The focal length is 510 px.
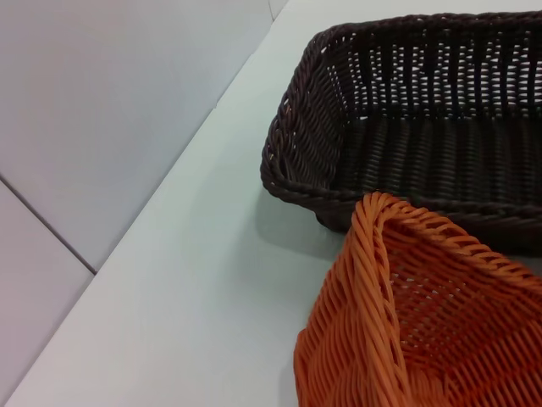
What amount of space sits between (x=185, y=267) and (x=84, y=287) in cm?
9.9

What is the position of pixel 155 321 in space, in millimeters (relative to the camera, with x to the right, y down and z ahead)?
(-95, 100, 447)

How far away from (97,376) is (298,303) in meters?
0.18

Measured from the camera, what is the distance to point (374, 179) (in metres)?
0.48

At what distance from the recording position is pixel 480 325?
32.9 cm

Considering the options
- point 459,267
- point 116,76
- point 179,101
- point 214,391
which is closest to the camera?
point 459,267

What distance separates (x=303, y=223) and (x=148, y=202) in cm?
17.5

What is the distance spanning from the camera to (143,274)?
1.588ft

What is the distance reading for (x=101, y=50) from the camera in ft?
1.47

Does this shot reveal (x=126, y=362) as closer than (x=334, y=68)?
Yes

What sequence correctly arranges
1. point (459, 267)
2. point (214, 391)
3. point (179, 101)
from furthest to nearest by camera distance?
1. point (179, 101)
2. point (214, 391)
3. point (459, 267)

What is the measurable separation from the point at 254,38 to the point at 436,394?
1.592ft

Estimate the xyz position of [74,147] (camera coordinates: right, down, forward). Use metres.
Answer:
(-0.163, -0.049, 0.443)

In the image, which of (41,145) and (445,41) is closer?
(41,145)

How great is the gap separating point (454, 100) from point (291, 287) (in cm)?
24.6

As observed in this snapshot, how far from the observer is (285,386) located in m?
0.38

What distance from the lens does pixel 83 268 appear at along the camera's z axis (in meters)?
0.48

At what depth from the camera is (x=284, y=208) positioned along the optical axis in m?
0.49

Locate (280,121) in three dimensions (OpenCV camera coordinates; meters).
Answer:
(0.013, -0.071, 0.436)

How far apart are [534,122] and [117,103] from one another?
38.4 cm

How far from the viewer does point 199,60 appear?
573 mm

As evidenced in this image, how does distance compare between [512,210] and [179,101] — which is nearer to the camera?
[512,210]

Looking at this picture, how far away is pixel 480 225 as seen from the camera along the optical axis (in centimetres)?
33.5
